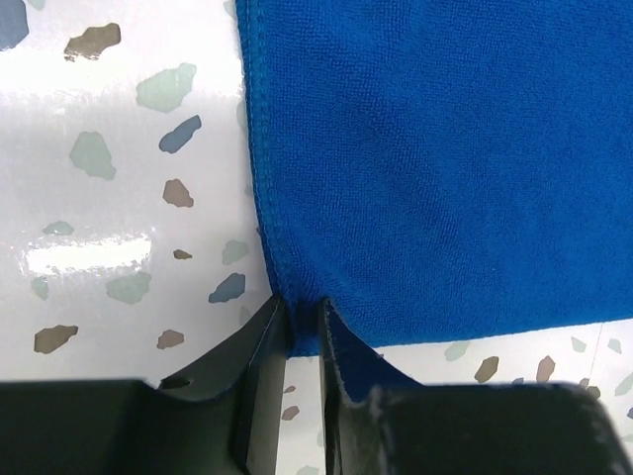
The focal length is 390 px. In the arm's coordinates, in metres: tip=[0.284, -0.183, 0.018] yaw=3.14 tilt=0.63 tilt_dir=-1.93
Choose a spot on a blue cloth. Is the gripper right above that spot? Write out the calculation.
Blue cloth: at (442, 143)
Where the gripper would land: (301, 304)
Gap right in the image ≈ 0.055 m
Gap up in the image ≈ 0.059 m
Image right, in the arm's axes = (cos(yaw), sin(yaw)) = (cos(3.14), sin(3.14)) = (-1.000, 0.002)
Image up, in the arm's axes = (-sin(yaw), cos(yaw)) = (-0.002, -1.000)
Move = gap right × image right + gap up × image up = 0.055 × (-1.000, 0.002) + 0.059 × (-0.002, -1.000) = (-0.055, -0.059) m
Goal = tip + move = (0.284, -0.183) + (-0.055, -0.059) = (0.229, -0.242) m
Length of the move = √((-0.055)² + (-0.059)²) = 0.081 m
Lined up (within 0.02 m)? 0.081 ≥ 0.02, so no
